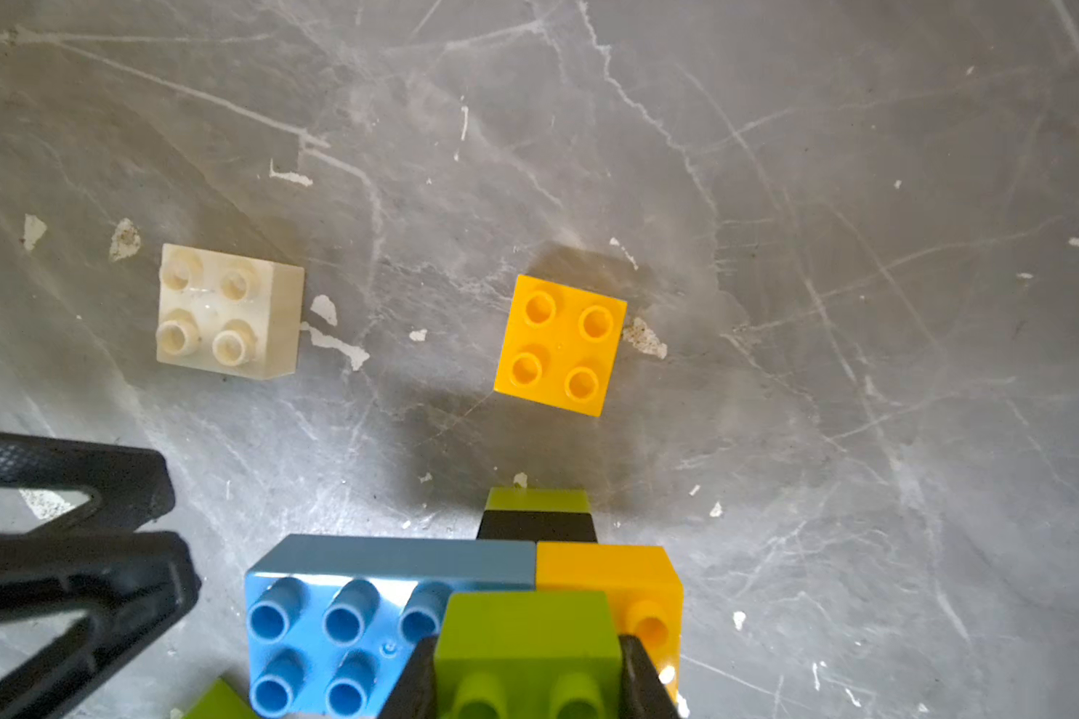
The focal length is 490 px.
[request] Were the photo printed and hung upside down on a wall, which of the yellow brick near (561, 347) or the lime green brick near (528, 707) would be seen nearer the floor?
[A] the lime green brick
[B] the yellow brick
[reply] [B]
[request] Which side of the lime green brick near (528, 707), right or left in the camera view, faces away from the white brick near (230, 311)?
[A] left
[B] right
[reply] [B]
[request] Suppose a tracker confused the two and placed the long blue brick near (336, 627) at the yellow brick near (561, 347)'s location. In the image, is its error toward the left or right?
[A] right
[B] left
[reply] [A]
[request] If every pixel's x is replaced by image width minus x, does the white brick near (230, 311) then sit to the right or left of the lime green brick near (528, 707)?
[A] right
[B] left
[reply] [A]
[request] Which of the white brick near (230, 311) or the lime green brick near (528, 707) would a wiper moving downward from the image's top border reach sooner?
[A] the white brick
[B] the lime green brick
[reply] [A]
